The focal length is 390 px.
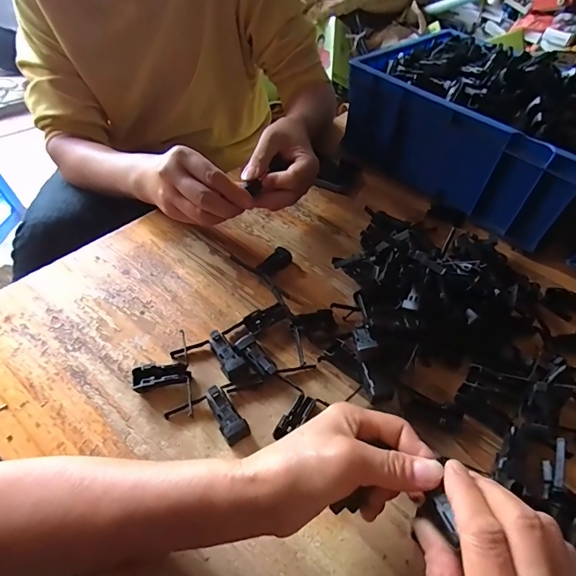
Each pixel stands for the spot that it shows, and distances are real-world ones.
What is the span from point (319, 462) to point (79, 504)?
140 millimetres

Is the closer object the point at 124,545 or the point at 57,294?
the point at 124,545

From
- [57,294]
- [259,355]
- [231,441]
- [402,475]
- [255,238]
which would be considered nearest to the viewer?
[402,475]

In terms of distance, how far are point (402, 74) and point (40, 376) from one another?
1.784 ft

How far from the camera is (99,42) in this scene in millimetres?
544

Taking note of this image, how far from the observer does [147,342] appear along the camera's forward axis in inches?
14.59

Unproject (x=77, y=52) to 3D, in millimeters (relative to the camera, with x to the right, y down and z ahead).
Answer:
(-290, -325, 542)

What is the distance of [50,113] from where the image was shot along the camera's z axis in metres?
0.568

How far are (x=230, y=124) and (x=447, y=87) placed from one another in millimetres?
354

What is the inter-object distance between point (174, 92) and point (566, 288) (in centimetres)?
61.5

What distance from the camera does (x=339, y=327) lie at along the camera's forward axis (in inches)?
15.16

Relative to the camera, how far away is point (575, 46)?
1361 mm

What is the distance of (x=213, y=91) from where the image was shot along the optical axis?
0.613 meters

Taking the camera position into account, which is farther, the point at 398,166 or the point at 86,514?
the point at 398,166

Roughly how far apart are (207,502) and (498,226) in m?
0.463

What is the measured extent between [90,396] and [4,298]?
14.7cm

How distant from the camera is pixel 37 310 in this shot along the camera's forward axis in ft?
1.246

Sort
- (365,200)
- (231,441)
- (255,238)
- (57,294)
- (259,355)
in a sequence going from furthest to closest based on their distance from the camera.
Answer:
(365,200) > (255,238) > (57,294) > (259,355) > (231,441)

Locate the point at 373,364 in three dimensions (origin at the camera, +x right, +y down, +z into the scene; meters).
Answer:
(0.074, 0.066, 0.342)

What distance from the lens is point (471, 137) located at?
1.539ft

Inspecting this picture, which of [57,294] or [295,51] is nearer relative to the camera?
[57,294]

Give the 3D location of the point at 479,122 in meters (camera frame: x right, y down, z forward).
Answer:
(0.221, -0.191, 0.452)

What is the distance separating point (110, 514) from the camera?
22.6 cm
